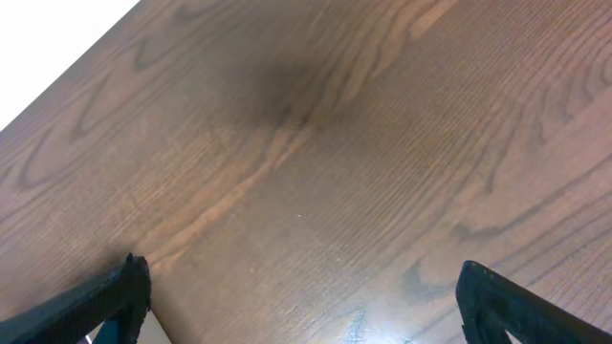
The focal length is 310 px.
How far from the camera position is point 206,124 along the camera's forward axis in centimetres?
40.4

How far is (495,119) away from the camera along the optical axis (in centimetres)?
33.3

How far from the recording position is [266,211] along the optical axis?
1.196ft

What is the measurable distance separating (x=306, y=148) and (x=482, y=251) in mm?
216

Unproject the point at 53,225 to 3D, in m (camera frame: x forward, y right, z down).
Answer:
(0.421, -0.343, 0.076)

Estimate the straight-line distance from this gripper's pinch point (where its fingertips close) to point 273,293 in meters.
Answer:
0.27

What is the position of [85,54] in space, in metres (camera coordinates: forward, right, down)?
(0.469, -0.332, -0.177)

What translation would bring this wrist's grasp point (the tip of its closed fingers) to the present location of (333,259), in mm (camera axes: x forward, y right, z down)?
(244, 33, 62)

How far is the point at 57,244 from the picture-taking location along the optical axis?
414 millimetres

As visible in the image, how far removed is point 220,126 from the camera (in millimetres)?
399

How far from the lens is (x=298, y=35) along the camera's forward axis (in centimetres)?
40.1

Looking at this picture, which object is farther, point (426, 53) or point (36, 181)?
point (36, 181)

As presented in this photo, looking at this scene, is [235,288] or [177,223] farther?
[177,223]

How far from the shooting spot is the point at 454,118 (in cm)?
34.1

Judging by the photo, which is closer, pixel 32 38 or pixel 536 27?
pixel 536 27

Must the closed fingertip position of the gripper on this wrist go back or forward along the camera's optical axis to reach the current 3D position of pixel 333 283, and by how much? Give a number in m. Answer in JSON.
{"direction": "forward", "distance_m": 0.239}

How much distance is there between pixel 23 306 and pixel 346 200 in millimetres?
444

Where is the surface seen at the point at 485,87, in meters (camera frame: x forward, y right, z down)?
(0.341, 0.202, -0.092)

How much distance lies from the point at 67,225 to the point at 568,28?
0.66 m

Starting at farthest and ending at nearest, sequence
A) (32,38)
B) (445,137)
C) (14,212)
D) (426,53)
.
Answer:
(14,212)
(32,38)
(426,53)
(445,137)

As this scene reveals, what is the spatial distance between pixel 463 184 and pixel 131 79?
45.6 cm

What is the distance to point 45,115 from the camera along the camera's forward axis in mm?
462

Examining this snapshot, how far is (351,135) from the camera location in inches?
14.22

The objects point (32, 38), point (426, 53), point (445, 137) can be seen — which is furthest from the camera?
point (32, 38)

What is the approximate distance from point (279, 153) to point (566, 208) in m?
0.30

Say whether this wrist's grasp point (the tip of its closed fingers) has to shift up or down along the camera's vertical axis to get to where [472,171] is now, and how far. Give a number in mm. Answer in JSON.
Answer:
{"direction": "up", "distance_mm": 34}

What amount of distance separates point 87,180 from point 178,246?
17.1 cm
